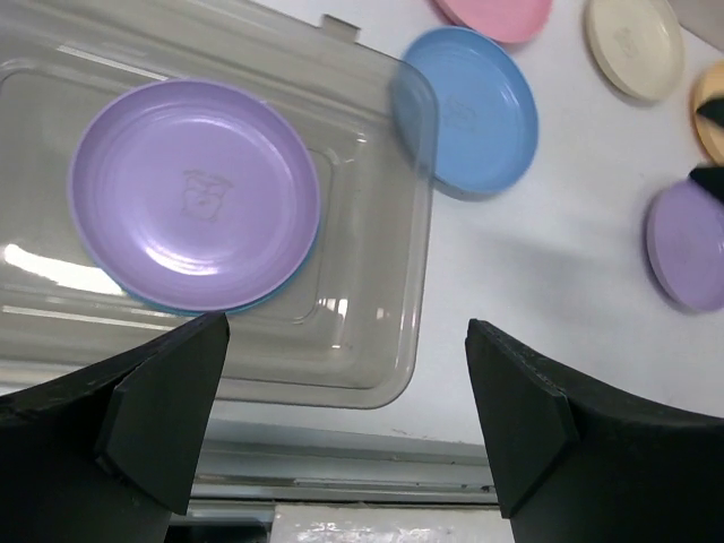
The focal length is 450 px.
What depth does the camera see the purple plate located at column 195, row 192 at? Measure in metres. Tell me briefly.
The camera is 0.374 m from the purple plate located at column 195, row 192.
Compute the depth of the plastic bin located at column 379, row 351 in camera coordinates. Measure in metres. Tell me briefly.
Estimated at 0.403 m.
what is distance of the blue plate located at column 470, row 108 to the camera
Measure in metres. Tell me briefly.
Its depth is about 0.532 m.
